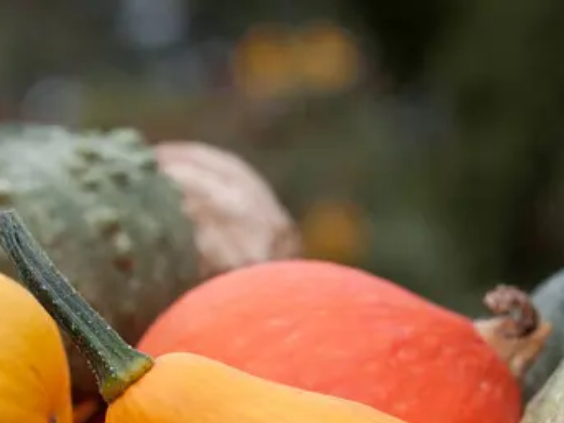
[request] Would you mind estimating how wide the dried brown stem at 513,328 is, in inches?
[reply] Roughly 0.8 in.
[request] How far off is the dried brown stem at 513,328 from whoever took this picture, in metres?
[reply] Roughly 0.748 m.
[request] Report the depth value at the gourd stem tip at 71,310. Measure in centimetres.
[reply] Roughly 58.7 cm.
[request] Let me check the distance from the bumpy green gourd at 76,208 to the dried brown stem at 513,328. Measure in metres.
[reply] Roughly 0.176 m.
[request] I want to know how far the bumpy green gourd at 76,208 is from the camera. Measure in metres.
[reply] Roughly 0.799 m.
